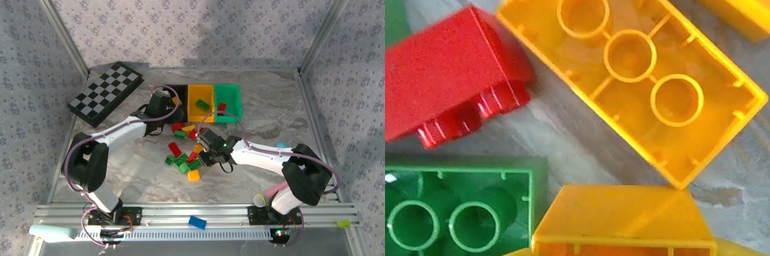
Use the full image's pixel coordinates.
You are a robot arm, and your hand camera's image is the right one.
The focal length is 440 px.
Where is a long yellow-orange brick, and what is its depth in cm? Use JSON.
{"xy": [632, 66], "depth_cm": 11.3}
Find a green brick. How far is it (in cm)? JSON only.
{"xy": [413, 217], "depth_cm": 11.6}
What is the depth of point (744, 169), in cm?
12.9
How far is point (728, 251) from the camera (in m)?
0.085
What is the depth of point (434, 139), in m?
0.105
